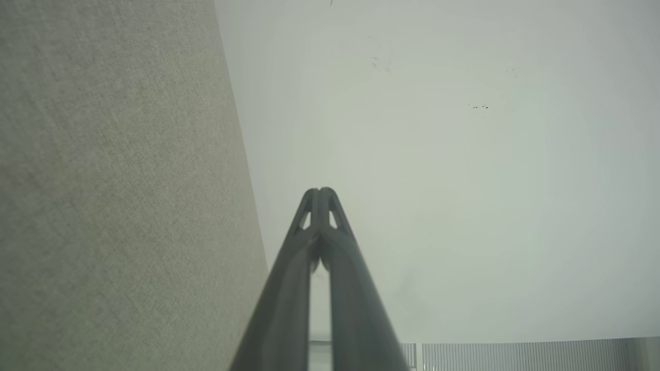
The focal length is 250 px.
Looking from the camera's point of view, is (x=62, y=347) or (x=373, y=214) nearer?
(x=62, y=347)

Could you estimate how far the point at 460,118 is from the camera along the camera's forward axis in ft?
1.965

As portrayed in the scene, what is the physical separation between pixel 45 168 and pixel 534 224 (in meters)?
1.017

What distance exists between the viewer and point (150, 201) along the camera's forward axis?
19.4 cm

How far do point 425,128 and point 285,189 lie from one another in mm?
401

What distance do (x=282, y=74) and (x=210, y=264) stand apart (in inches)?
16.30

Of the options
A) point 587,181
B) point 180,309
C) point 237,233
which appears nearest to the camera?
point 180,309

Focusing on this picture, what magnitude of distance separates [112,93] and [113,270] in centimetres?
11.5

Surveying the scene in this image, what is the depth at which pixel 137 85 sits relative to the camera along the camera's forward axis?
18.2 centimetres

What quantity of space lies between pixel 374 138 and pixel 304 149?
0.177m

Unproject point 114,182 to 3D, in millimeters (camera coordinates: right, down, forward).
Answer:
(-138, 4, 162)

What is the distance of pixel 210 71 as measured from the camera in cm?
30.7

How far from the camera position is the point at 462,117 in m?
0.597

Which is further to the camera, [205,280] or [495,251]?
[495,251]

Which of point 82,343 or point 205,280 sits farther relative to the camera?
point 205,280

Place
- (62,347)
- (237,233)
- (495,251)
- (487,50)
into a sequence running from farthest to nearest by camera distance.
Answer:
(495,251) > (487,50) > (237,233) > (62,347)

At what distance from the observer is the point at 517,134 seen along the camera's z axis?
611mm

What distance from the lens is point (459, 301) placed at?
95.4 centimetres

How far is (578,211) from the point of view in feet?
2.344

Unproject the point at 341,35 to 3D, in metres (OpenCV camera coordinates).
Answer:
(0.030, -0.285, 0.508)

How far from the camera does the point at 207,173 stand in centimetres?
28.8

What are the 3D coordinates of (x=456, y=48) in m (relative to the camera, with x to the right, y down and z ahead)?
(0.269, -0.267, 0.517)

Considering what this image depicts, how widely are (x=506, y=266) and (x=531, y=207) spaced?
0.256 meters
